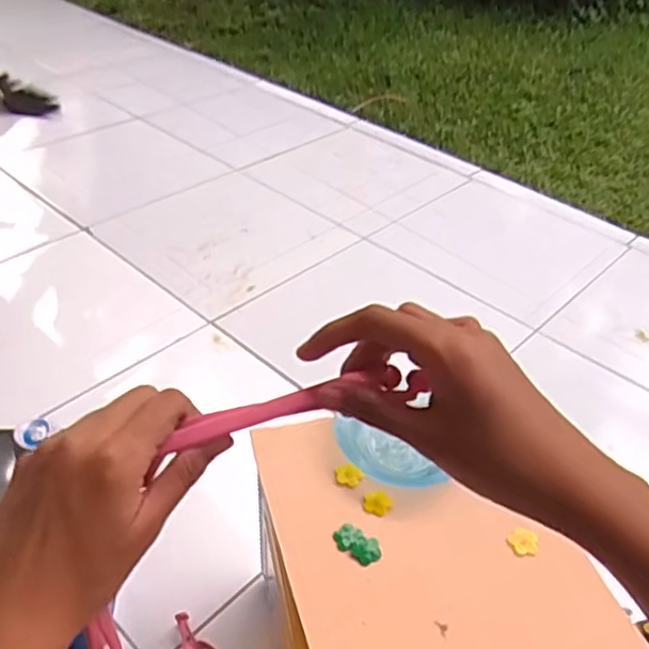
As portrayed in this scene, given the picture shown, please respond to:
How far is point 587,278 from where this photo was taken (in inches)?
46.91

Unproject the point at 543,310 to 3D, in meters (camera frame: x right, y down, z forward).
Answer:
(0.379, -0.025, 1.140)

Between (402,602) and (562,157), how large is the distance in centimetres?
187.6

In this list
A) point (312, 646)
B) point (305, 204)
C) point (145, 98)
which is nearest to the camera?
point (312, 646)

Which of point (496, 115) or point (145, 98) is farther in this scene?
point (496, 115)

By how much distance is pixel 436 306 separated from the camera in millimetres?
1125

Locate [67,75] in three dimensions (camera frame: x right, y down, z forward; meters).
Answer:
(-0.727, -0.706, 1.868)

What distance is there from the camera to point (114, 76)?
188.7cm

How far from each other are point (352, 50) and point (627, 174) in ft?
3.84

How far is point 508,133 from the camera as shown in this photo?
2.18m

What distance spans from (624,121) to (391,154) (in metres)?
1.21

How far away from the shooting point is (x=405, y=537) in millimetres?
536

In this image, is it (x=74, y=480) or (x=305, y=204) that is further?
(x=305, y=204)

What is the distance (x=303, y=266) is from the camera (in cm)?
120.7

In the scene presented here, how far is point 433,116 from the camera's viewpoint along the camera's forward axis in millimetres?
2210

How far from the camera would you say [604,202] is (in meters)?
1.91

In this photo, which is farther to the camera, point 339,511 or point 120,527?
point 339,511

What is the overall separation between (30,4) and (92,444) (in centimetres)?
247.1

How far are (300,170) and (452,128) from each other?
0.92 m

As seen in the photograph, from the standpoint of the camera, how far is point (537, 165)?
203.6cm

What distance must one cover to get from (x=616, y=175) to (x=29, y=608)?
6.867 feet

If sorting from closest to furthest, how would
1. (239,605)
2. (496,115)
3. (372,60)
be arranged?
1. (239,605)
2. (496,115)
3. (372,60)

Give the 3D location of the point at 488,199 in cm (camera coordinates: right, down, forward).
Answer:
(35.7, -27.3, 143.7)
